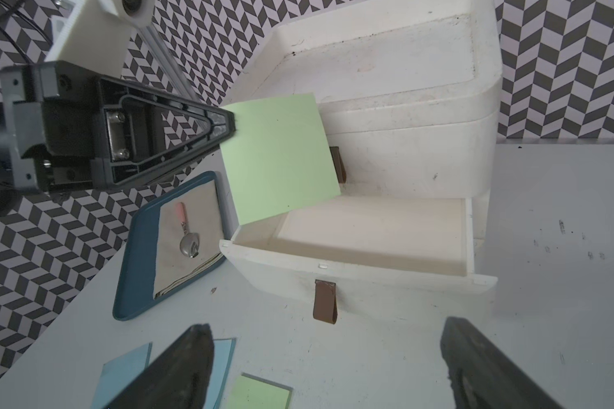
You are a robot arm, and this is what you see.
Q: Would you say the lowest drawer at (385, 291) is left or right of the gripper? Format: JSON
A: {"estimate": "right"}
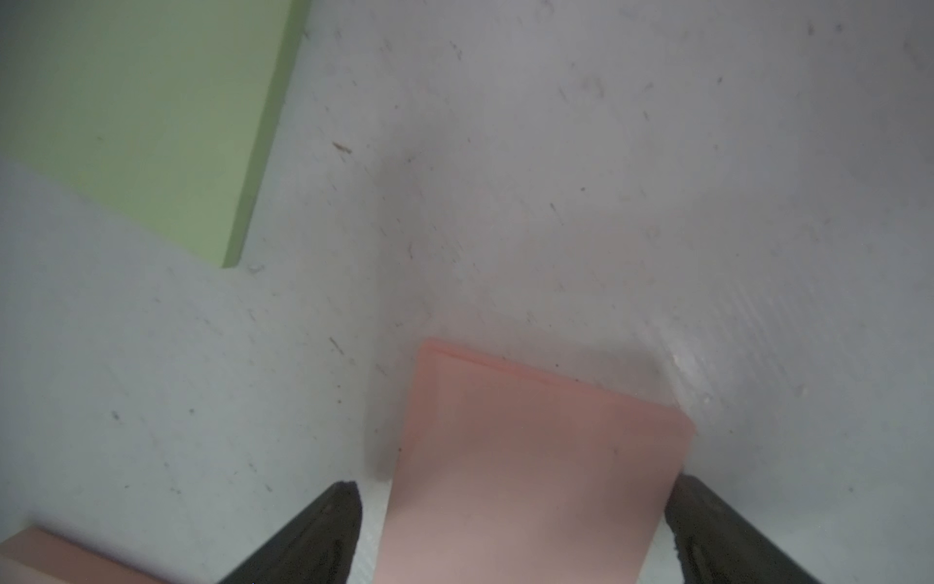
Q: Would you say the pink sticky note at (534, 454) is left or right of the gripper? Format: JSON
A: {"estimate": "right"}
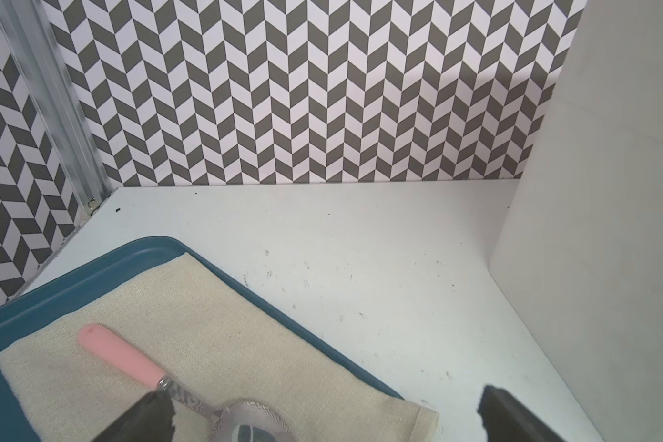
Q: Would you say the cloth at (223, 329) is left or right of the gripper? Format: JSON
A: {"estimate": "left"}
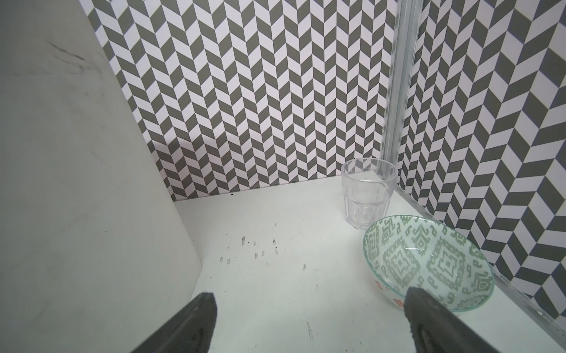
Q: Would you say the patterned bowl at (429, 259) is left or right of the gripper? Format: JSON
A: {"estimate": "right"}
